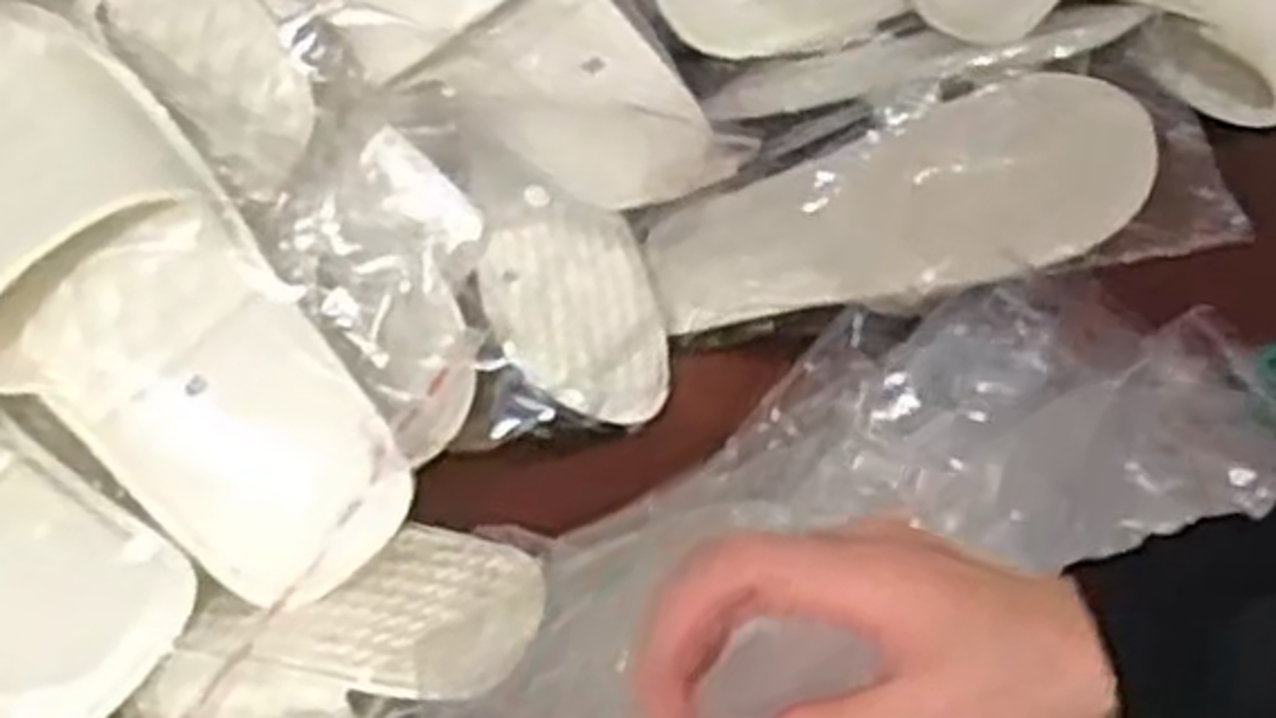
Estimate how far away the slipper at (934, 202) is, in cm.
75.0
